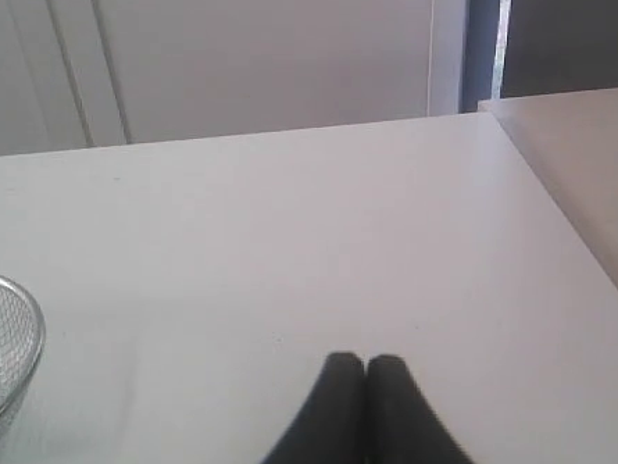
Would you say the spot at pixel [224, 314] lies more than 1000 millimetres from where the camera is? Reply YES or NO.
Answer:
NO.
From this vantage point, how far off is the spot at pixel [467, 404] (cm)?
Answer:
Roughly 44.3 centimetres.
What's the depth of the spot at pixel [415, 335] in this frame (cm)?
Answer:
Roughly 49.8 centimetres.
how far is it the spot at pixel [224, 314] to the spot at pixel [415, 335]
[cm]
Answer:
Roughly 14.9 centimetres.
